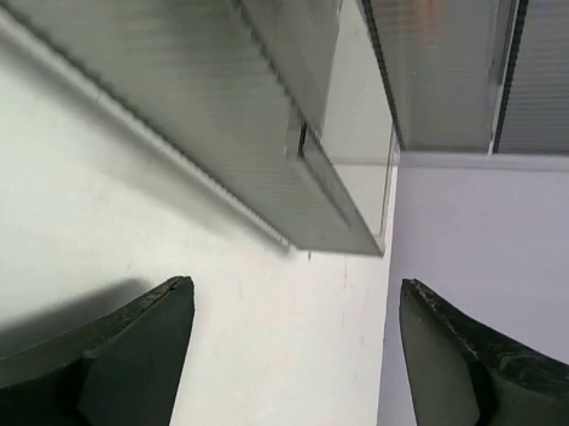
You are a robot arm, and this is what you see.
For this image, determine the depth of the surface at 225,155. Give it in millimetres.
approximately 154 mm
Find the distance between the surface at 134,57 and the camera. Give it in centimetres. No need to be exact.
approximately 11 cm
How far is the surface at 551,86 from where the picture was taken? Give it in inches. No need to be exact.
approximately 8 in
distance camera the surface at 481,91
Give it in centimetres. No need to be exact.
approximately 21 cm
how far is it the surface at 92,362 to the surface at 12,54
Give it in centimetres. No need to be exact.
approximately 7 cm
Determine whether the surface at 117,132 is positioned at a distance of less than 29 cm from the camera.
yes
